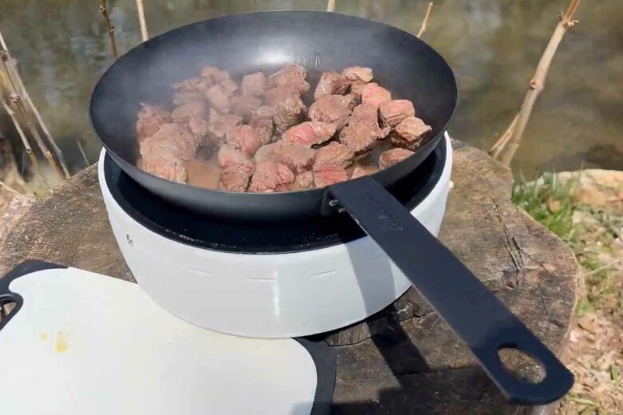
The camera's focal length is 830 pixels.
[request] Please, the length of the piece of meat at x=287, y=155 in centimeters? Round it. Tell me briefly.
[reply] 4 cm or so.
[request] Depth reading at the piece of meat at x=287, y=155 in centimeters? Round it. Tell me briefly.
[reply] 64 cm.
